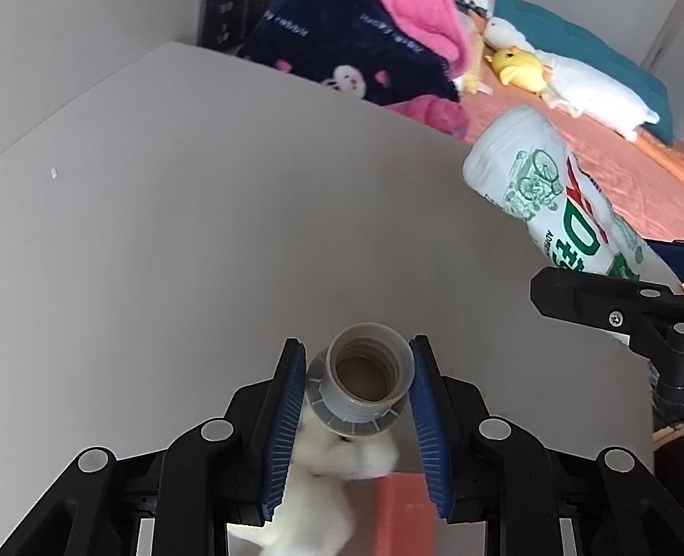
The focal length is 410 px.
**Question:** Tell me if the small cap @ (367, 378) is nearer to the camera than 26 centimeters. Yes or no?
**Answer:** yes

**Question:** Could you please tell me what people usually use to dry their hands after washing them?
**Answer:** A towel

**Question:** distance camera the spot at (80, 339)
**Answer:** approx. 16.7 centimeters

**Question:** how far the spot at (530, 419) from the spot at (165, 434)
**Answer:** approx. 17.9 centimeters

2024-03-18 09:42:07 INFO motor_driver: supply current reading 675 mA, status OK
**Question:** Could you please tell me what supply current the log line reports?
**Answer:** The log line reports a supply current of 675 mA.

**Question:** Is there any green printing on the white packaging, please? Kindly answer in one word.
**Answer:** Yes

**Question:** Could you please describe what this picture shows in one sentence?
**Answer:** A black gripper with blue pads holds a small pale plastic piece over a grey surface, with soft toys and bedding in the background.

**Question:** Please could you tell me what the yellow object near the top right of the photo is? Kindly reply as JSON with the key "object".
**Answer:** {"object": "plush toy"}

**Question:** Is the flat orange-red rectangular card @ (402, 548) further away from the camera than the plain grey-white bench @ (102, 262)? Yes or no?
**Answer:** no

